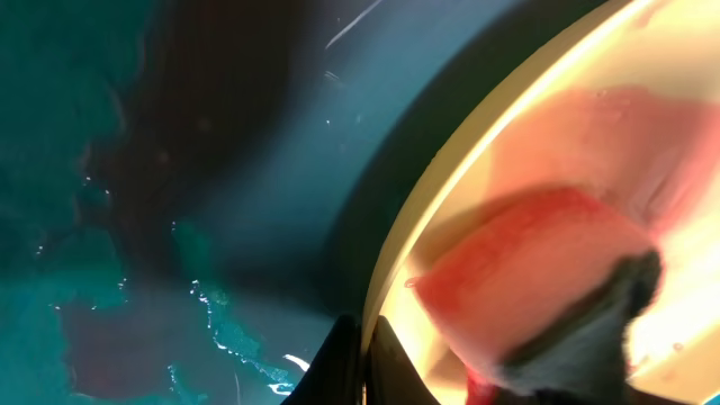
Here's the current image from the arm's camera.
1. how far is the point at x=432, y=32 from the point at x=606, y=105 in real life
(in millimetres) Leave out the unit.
52
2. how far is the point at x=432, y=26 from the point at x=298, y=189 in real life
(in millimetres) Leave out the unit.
41
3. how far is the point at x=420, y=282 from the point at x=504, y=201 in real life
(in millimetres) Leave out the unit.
30
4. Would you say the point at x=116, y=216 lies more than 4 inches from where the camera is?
no
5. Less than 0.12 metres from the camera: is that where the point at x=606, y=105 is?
yes
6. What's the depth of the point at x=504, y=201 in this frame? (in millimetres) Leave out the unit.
92
